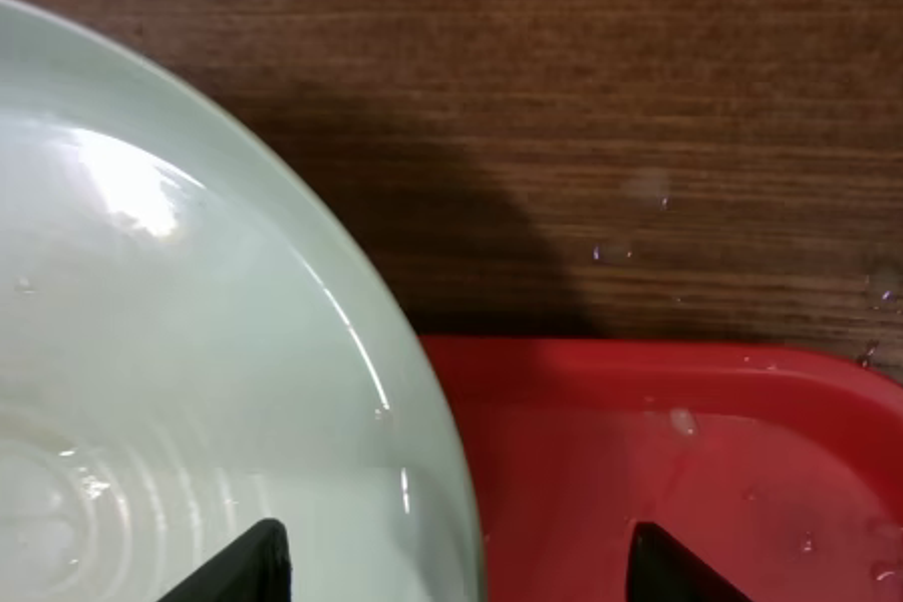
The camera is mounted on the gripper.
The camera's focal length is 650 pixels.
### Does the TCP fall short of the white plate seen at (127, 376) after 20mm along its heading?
yep

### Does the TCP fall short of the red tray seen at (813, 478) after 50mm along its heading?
nope

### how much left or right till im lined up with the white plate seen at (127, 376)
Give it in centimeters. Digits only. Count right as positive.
-6.6

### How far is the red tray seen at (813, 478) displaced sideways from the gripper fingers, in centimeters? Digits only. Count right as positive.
7.0

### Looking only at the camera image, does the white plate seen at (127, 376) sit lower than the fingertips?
nope

